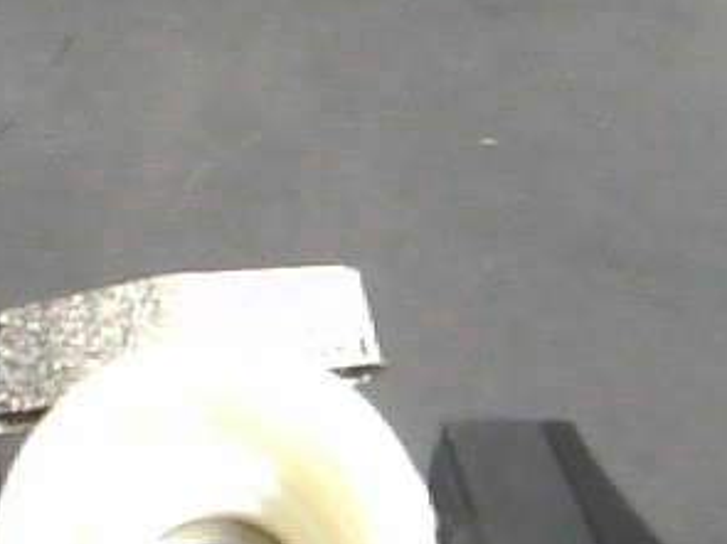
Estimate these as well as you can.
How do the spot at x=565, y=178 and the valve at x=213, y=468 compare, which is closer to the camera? The valve at x=213, y=468.
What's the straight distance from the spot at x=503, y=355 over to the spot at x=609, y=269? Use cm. 7.2 cm.
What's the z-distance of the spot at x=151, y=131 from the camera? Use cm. 60.5 cm.
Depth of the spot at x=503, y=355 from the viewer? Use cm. 55.0 cm.
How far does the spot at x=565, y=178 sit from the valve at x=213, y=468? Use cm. 50.2 cm.
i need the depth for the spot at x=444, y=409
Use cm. 53.0 cm.
